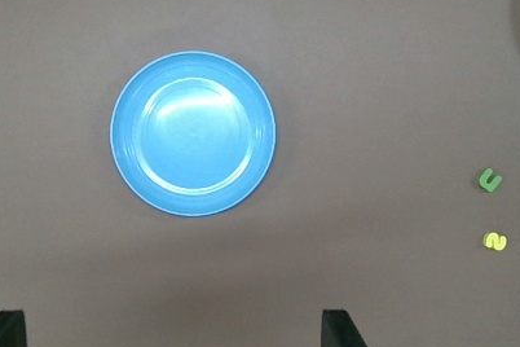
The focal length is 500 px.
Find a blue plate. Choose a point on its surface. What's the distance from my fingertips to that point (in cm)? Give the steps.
Where the fingertips would meet: pixel (175, 321), depth ≈ 16.4 cm
Blue plate: pixel (193, 119), depth ≈ 61.2 cm
Ahead = object depth − fingertip depth = 61.2 − 16.4 = 44.8 cm
Right of the fingertips ≈ -0.6 cm
Down from the fingertips ≈ -7.7 cm
Total distance = √(ahead² + right² + down²) = √(44.8² + (-0.6)² + (-7.7)²) = 45.5 cm
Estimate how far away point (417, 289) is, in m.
0.620
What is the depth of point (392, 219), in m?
0.620
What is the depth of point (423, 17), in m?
0.619
